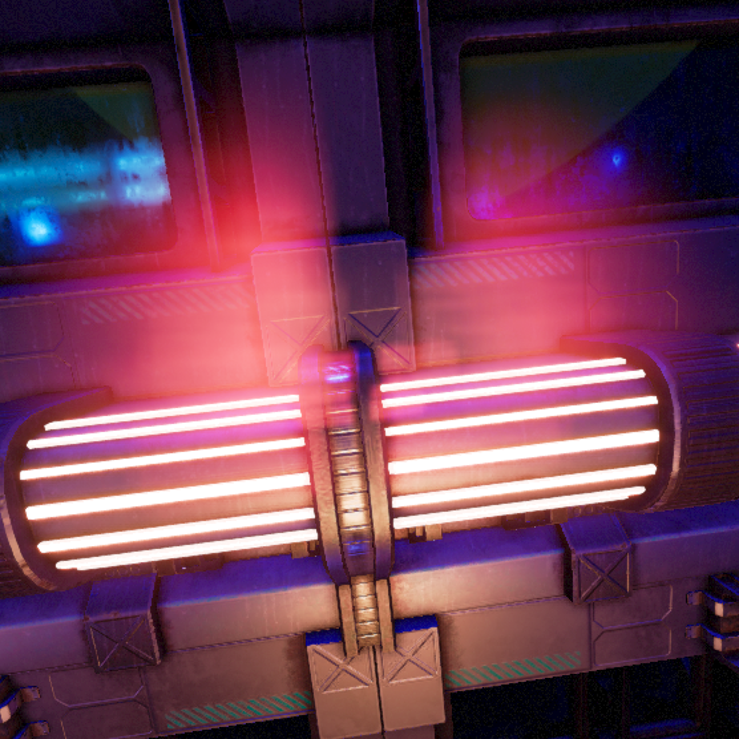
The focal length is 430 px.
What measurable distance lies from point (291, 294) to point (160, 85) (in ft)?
5.71

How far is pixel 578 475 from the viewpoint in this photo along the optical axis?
74.6 inches

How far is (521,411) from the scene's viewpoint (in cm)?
186

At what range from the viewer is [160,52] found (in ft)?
9.22

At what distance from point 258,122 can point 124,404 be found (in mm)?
1938

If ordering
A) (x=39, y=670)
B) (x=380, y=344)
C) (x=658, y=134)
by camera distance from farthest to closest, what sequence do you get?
(x=658, y=134) → (x=39, y=670) → (x=380, y=344)

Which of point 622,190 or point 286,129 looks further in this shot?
point 622,190

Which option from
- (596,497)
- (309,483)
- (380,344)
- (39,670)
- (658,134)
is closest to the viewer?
(309,483)

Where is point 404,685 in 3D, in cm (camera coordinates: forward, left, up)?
(275, -24, -212)

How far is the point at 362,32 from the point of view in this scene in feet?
9.13

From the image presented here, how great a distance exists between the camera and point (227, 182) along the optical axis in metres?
2.90

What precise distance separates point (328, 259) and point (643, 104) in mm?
2766

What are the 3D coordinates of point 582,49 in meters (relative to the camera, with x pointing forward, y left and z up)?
(3.19, -1.53, 2.28)

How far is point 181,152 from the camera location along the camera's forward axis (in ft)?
9.47

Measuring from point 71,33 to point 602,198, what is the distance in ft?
12.2

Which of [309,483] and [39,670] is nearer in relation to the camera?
[309,483]

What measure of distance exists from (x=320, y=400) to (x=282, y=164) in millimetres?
1886

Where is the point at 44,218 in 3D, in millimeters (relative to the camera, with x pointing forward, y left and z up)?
(3023, 2288, 1053)

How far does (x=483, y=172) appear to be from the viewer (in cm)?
323

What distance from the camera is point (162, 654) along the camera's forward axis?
2.66 meters

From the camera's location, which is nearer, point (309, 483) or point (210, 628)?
point (309, 483)

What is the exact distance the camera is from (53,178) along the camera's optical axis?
118 inches

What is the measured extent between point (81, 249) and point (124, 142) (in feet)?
2.61
